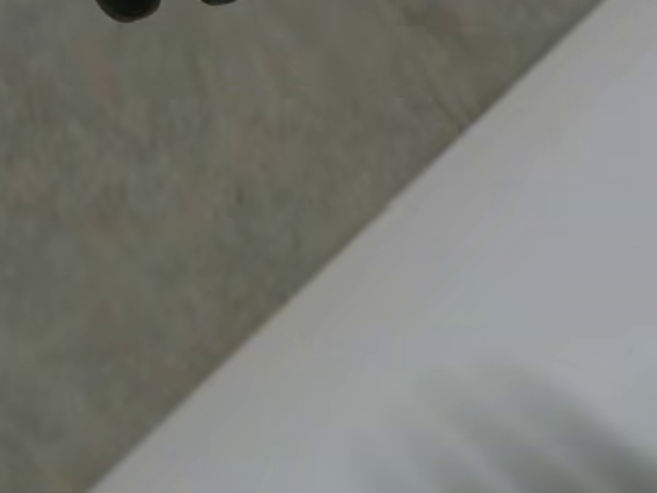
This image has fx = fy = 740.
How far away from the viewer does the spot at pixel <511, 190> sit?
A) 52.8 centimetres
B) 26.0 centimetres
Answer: A
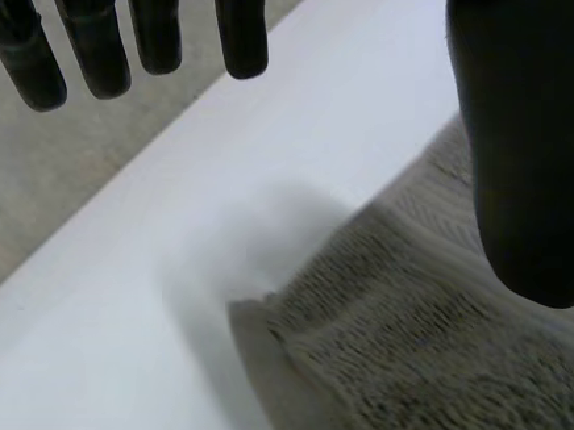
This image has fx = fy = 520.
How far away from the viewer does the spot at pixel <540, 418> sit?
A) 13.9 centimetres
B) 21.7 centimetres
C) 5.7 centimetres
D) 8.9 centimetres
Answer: A
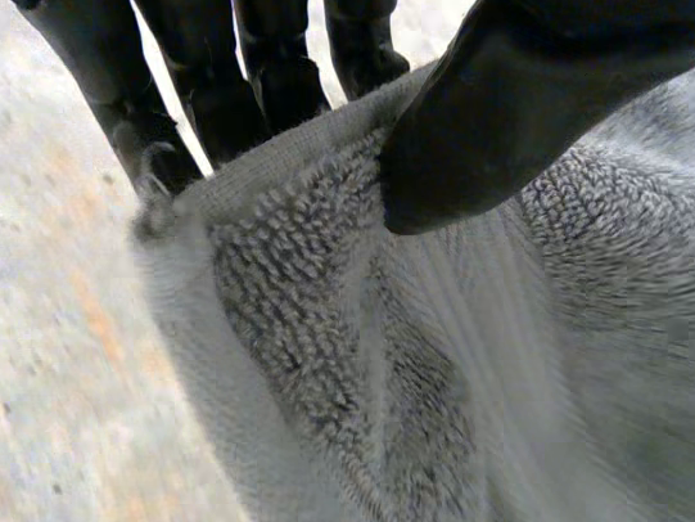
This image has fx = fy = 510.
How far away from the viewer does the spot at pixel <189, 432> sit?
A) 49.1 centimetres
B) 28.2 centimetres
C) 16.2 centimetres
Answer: A
